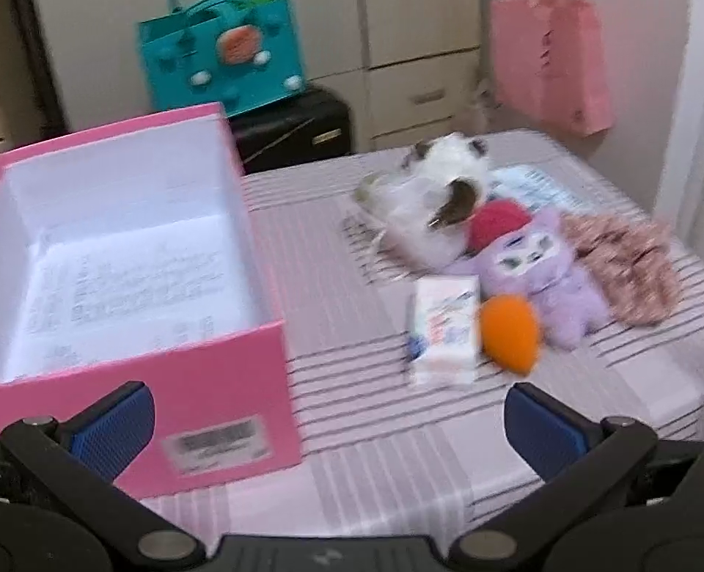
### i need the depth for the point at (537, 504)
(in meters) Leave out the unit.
0.069

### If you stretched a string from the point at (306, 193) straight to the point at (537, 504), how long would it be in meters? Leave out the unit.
0.460

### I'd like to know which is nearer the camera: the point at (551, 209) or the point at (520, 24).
point at (551, 209)

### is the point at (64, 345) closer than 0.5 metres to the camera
Yes.

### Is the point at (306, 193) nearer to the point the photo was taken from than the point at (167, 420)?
No.

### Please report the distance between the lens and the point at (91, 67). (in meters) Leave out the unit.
0.935

